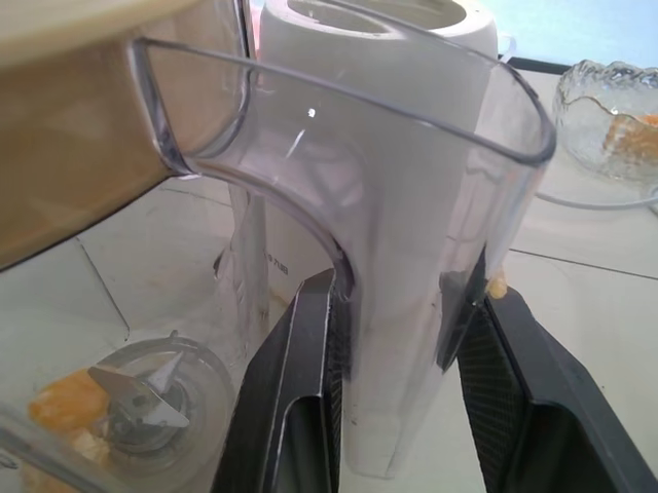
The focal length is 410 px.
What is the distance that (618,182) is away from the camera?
357 millimetres

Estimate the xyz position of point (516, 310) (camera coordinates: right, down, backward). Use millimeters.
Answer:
(35, 12, -72)

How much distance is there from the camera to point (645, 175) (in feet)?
1.20

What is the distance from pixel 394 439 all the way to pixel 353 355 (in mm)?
50

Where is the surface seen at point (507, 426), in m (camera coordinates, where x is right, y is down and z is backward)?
(0.029, 0.028, -0.062)

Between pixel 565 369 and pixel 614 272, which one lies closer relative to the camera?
pixel 565 369

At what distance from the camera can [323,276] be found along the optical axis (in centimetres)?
7.7

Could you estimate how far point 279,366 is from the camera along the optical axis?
0.208 ft

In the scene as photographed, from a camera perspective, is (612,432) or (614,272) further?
(614,272)

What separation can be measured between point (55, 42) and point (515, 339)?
10.1 centimetres

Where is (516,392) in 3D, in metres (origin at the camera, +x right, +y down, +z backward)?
(0.029, 0.022, -0.060)

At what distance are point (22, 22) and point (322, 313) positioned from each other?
0.259ft

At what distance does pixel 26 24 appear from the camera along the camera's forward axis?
0.248ft

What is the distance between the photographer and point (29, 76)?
0.245 ft

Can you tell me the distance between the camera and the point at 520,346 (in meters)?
0.07

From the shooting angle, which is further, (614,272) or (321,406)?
(614,272)

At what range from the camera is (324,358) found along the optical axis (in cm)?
6.3

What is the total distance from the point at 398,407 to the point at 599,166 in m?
0.37

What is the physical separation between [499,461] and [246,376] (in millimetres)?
44

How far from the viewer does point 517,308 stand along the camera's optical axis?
2.85 inches

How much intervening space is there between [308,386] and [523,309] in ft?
0.14
